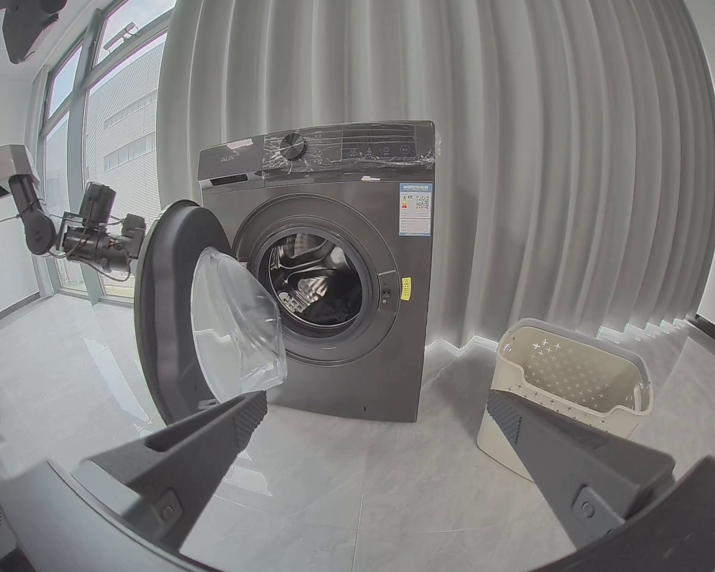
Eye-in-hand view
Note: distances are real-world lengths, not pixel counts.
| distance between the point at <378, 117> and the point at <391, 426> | 108.6 cm |
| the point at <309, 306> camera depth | 67.1 cm |
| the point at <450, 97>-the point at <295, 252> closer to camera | The point at <295, 252> |
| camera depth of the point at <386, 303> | 56.2 cm |
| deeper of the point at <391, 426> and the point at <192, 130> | The point at <192, 130> |
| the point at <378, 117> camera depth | 77.2 cm |
